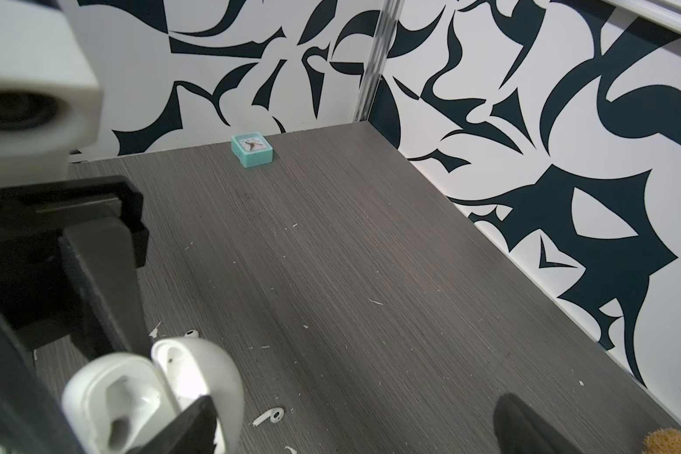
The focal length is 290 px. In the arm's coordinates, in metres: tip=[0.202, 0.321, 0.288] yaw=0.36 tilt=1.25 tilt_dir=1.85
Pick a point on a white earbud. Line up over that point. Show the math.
White earbud: at (268, 416)
Where the gripper would land: below the image
Offset right in the image ≈ -0.031 m
Offset up in the image ≈ 0.067 m
Image right, in the arm's axes = (cos(yaw), sin(yaw)) = (cos(0.36), sin(0.36)) = (0.936, 0.352)
Image up, in the arm's axes = (-sin(yaw), cos(yaw)) = (-0.352, 0.936)
Move = offset right × image right + offset up × image up = -0.031 × (0.936, 0.352) + 0.067 × (-0.352, 0.936) = (-0.053, 0.052) m
Target = tip + move = (0.202, 0.321) + (-0.053, 0.052) = (0.149, 0.373) m
Length of the move = √((-0.053)² + 0.052²) = 0.074 m
Lined up before the move (within 0.02 m)? 0.074 ≥ 0.02, so no
